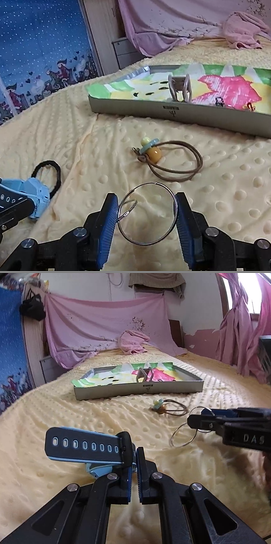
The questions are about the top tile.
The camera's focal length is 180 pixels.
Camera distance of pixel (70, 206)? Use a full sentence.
Pixel (70, 206) lies at roughly 16.5 centimeters from the camera.
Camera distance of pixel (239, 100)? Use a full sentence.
Pixel (239, 100) lies at roughly 28.5 centimeters from the camera.
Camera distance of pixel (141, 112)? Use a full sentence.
Pixel (141, 112) lies at roughly 27.7 centimeters from the camera.
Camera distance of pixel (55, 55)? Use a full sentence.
Pixel (55, 55) lies at roughly 94.8 centimeters from the camera.
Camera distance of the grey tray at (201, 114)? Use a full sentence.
The grey tray at (201, 114) lies at roughly 22.1 centimeters from the camera.
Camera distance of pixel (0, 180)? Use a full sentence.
Pixel (0, 180) lies at roughly 12.9 centimeters from the camera.
